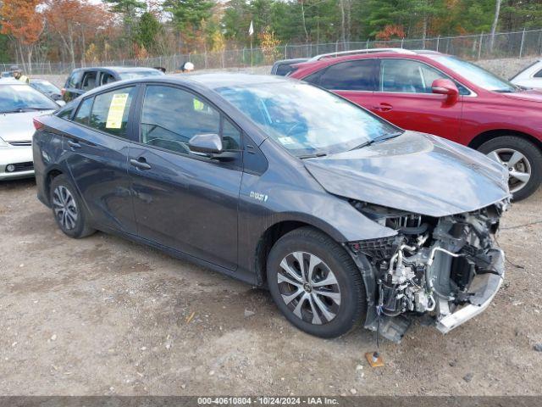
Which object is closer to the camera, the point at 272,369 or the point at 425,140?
the point at 272,369

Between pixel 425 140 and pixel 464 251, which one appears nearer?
pixel 464 251

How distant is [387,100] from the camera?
631cm

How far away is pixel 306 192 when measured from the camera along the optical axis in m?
2.91

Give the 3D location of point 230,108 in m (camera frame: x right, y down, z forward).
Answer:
(-0.30, -0.70, 3.38)

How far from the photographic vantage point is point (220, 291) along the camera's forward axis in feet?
12.3

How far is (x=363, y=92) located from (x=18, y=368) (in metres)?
5.33

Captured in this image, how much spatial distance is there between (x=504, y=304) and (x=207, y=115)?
2628 millimetres

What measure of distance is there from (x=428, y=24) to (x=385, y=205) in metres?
38.5

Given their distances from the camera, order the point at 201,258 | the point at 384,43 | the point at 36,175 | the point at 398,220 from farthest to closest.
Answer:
the point at 384,43, the point at 36,175, the point at 201,258, the point at 398,220

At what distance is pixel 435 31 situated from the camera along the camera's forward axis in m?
36.3

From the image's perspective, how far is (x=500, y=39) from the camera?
83.0 feet

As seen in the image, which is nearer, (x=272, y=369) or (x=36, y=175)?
(x=272, y=369)

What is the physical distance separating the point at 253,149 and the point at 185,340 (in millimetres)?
1382

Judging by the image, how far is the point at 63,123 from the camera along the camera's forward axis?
4.80 metres

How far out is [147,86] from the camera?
399 cm

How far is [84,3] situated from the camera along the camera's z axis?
1898 inches

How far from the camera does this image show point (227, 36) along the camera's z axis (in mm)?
52688

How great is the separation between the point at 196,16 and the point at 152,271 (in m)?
49.3

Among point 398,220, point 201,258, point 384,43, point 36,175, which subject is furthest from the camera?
point 384,43

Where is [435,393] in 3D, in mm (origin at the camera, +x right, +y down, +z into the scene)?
(925, 1063, 2582)

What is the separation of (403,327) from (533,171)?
349cm

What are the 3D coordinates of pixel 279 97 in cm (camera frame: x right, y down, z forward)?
(7, -85, 373)
